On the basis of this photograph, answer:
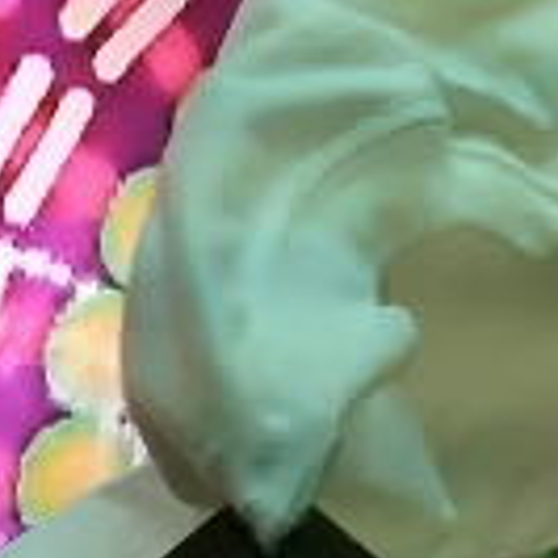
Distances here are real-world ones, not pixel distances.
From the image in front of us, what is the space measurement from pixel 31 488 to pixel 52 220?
75 mm

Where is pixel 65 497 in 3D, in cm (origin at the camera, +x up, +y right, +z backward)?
(-6.2, -6.1, -28.1)

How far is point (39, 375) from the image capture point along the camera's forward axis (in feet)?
0.899

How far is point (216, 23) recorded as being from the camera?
29.0cm

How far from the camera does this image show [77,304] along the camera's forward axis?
0.278m

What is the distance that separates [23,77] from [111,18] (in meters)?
0.029

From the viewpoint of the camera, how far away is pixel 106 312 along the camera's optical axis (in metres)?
0.283

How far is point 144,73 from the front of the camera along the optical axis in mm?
280

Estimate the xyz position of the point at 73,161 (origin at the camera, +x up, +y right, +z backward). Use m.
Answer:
(0.031, -0.055, -0.272)

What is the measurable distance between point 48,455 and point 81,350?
3.1cm

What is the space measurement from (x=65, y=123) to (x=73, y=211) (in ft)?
0.077

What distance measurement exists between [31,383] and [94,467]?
0.105 ft

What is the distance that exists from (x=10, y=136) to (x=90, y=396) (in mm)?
75

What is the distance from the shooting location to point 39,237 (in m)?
0.270

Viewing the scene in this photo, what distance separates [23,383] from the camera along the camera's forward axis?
10.70 inches

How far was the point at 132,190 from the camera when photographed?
0.282 meters

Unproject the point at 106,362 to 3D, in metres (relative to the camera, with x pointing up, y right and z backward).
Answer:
(-0.024, -0.049, -0.284)

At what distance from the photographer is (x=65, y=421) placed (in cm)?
27.9
